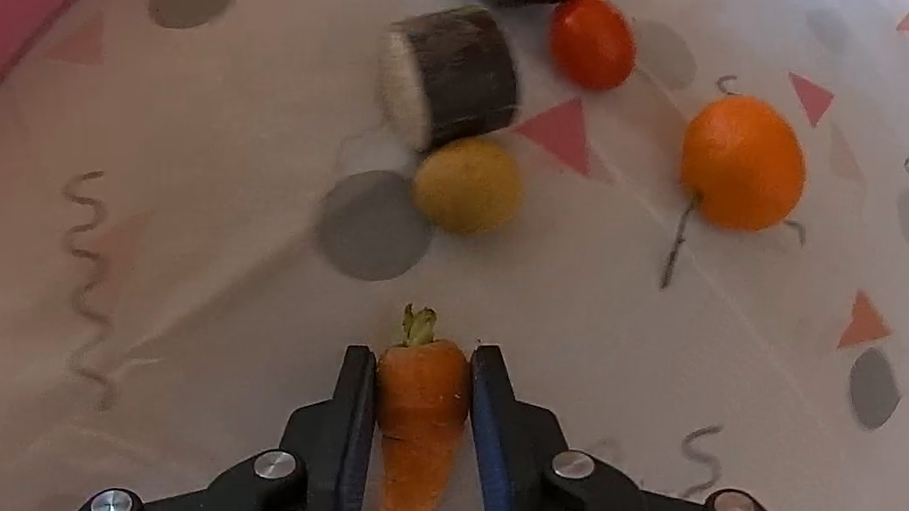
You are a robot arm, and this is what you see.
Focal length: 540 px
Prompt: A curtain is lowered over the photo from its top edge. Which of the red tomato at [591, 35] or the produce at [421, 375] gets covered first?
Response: the red tomato

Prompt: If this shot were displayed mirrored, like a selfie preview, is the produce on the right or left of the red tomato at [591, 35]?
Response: right

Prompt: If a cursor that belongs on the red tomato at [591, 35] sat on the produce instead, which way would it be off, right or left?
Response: left

